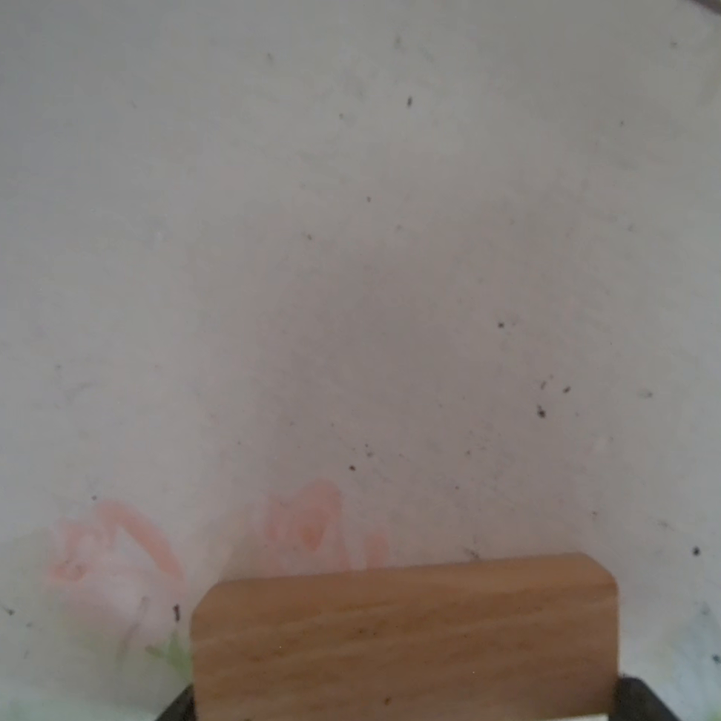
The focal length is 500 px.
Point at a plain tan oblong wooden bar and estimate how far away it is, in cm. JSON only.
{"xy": [386, 653], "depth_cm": 8.7}
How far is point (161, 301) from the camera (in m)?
0.093
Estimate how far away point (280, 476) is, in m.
0.097
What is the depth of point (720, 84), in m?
0.102
